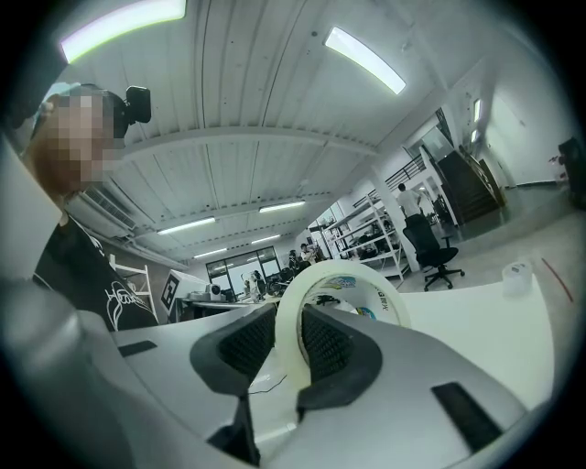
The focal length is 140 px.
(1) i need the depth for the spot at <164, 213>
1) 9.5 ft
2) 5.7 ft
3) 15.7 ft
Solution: 2) 5.7 ft
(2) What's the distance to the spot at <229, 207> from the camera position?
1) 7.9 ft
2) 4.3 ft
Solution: 1) 7.9 ft
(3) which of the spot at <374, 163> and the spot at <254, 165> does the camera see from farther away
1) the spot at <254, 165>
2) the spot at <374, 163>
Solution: 2) the spot at <374, 163>
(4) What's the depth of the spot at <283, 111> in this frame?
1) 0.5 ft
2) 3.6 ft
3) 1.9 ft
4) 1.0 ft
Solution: 2) 3.6 ft
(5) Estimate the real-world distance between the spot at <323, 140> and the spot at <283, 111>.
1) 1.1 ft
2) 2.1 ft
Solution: 2) 2.1 ft
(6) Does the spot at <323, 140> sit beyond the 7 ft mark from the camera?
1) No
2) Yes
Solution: 1) No
